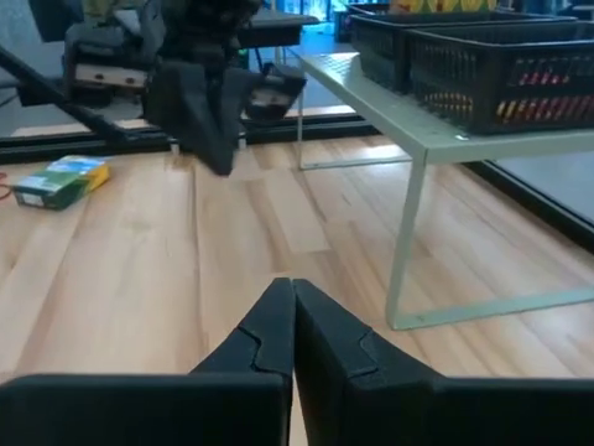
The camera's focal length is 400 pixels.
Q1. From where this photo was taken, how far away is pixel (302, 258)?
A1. Around 40.3cm.

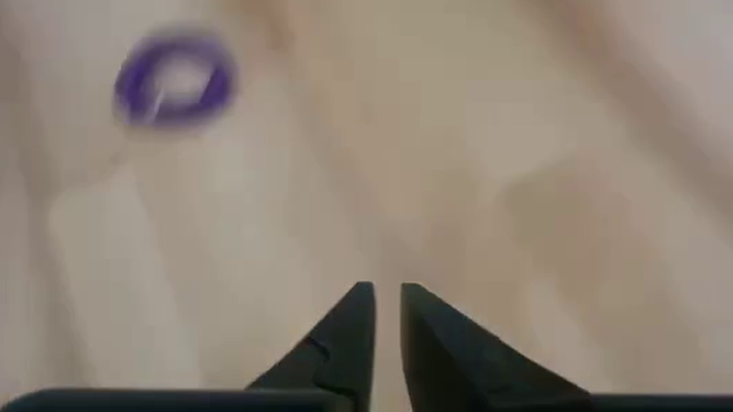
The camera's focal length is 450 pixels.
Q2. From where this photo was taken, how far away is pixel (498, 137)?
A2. Around 20.0cm.

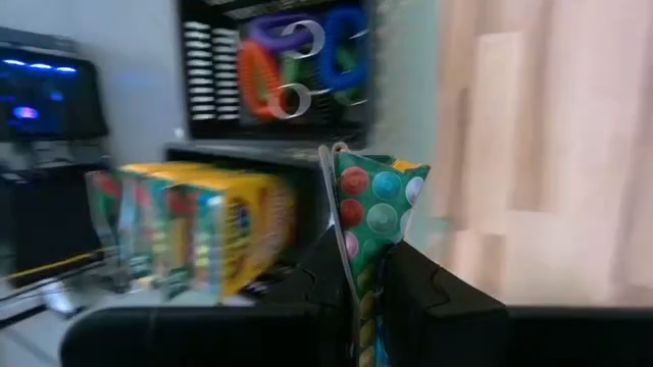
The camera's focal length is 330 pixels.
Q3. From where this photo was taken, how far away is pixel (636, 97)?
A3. Around 28.3cm.

